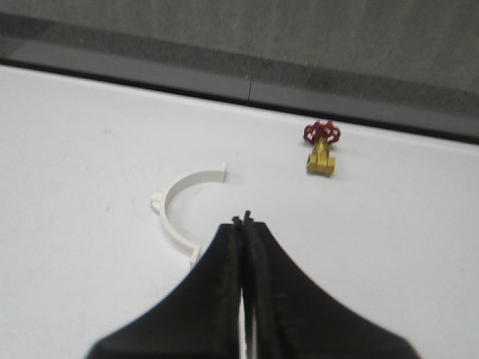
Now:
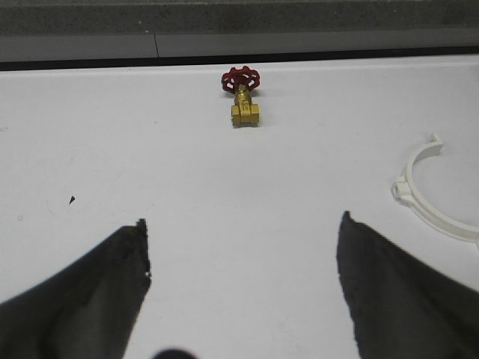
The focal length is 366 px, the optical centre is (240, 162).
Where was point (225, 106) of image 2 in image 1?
[302, 153]
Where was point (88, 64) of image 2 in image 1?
[188, 95]
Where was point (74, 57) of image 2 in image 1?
[178, 86]
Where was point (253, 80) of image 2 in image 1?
[333, 136]
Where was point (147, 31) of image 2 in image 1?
[246, 77]
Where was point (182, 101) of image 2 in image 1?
[264, 142]
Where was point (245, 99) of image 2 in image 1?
[323, 151]
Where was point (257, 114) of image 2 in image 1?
[332, 167]
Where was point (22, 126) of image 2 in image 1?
[124, 133]
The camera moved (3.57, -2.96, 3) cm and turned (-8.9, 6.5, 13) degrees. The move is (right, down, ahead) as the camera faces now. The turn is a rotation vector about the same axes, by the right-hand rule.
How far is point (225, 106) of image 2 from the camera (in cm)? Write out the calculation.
In image 1: (302, 153)
Lens distortion: small
Without the rotation = (302, 153) rotated by (8.9, -6.5, -13) degrees = (251, 87)
Parallax in x = 251 - 225 = 26 px
Pixels from centre = 251 - 240 = 11 px
Depth = (focal length * move right - pixels from centre * move ahead) / parallax = (366 * 3.57 - 11 * 3) / 26 = (1306.62 - 33) / 26 = 1273.62 / 26 = 49.0 cm
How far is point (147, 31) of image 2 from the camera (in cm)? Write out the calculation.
In image 1: (246, 77)
Lens distortion: small
Without the rotation = (246, 77) rotated by (8.9, -6.5, -13) degrees = (177, 20)
Parallax in x = 177 - 147 = 30 px
Pixels from centre = 177 - 240 = -63 px
Depth = (focal length * move right - pixels from centre * move ahead) / parallax = (366 * 3.57 - (-63) * 3) / 30 = (1306.62 - (-189)) / 30 = 1495.62 / 30 = 49.9 cm
